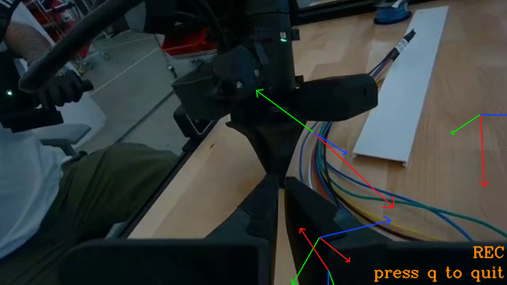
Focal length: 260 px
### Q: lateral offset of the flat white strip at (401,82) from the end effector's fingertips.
Estimate: 0.178 metres to the right.

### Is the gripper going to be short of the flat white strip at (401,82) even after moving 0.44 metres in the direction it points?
Nope.

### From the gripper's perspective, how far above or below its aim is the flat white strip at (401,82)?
Jog 0.013 metres up.

